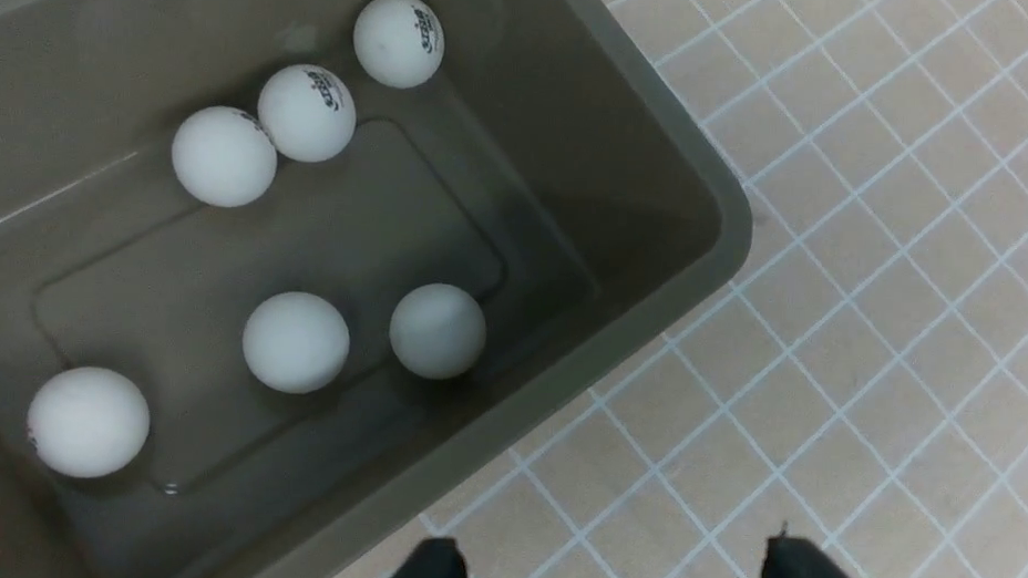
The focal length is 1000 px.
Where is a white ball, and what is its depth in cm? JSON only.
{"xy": [86, 420], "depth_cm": 35.7}
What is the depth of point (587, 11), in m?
0.41
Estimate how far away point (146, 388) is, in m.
0.40
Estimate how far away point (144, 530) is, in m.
0.39
